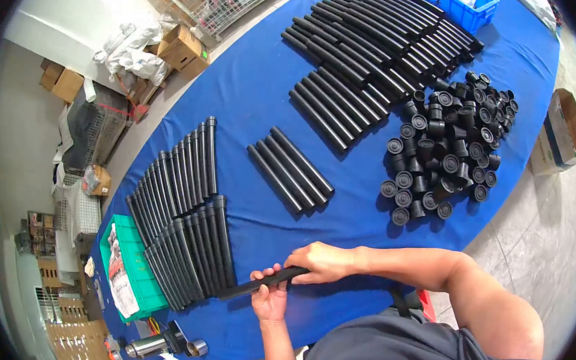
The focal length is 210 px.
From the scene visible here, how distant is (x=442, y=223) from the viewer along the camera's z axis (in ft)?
1.083

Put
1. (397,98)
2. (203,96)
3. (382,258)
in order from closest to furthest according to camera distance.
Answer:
(382,258) < (397,98) < (203,96)

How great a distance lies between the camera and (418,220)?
35.6 cm

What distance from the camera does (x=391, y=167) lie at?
1.304ft

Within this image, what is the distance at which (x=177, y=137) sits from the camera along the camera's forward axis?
0.697 m

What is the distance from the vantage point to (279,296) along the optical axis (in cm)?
42.3

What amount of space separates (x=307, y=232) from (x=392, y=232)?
0.184 m

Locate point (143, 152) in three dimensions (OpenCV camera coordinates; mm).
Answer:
(-661, -125, 790)

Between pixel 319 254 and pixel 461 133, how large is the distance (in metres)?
0.368

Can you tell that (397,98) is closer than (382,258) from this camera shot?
No

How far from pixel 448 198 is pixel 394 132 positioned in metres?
0.189

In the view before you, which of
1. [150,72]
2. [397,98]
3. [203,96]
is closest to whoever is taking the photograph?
[397,98]

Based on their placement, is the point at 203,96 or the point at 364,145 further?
the point at 203,96

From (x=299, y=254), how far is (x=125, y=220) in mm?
690

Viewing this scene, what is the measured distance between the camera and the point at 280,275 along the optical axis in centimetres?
41.4

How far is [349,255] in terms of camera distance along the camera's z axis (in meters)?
0.357

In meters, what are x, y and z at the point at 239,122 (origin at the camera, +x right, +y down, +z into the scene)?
(-0.141, -0.167, 0.583)

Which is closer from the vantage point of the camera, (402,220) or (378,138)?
(402,220)

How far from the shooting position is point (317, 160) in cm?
46.8

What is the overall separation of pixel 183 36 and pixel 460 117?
2053mm

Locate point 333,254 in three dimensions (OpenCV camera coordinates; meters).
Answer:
(0.083, 0.137, 0.360)

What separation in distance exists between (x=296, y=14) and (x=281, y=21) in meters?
0.062

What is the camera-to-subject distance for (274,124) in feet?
1.741
